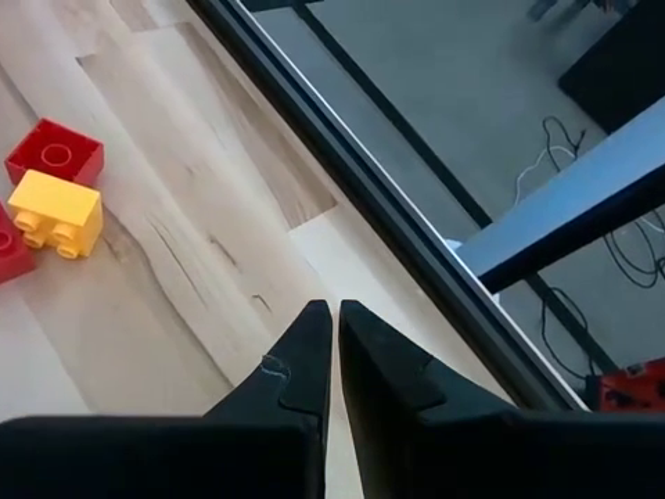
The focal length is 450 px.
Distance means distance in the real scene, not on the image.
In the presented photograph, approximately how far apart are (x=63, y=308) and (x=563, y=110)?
2364 mm

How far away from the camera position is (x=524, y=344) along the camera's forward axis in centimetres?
26.7

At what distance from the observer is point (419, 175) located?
1.580 metres

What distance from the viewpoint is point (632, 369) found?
1253mm

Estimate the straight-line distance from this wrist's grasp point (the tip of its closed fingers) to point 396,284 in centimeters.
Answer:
16.9

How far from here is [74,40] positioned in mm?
267

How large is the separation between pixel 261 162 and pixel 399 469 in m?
0.235

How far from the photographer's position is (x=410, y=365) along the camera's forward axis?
7.3 centimetres

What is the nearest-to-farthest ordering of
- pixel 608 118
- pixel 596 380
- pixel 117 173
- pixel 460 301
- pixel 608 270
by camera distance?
1. pixel 117 173
2. pixel 460 301
3. pixel 596 380
4. pixel 608 270
5. pixel 608 118

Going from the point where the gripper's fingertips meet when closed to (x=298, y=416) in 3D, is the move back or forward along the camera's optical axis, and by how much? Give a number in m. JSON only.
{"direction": "back", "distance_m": 0.052}

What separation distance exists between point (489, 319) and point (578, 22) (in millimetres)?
2999

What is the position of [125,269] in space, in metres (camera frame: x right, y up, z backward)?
(-0.103, -0.010, -0.217)

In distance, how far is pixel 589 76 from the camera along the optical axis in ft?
6.993

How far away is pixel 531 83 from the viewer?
2.144 metres

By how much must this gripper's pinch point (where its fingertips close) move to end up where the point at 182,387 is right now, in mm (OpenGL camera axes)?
(-72, -45, -93)

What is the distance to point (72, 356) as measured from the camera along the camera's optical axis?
0.626ft

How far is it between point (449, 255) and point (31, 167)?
22.9cm

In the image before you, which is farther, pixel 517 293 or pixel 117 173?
pixel 517 293

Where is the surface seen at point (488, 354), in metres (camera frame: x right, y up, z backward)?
(0.089, -0.060, -0.267)

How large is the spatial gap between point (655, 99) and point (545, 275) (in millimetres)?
1055

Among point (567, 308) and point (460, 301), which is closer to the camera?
point (460, 301)

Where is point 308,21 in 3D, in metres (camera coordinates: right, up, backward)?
(-0.098, 0.899, -1.765)

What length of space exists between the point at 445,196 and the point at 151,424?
1605 millimetres

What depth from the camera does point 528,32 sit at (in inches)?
93.74

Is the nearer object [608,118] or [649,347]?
[649,347]

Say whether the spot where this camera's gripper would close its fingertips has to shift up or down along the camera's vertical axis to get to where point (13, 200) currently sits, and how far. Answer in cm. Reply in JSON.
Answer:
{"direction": "up", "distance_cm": 3.9}

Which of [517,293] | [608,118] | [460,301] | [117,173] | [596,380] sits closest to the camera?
[117,173]
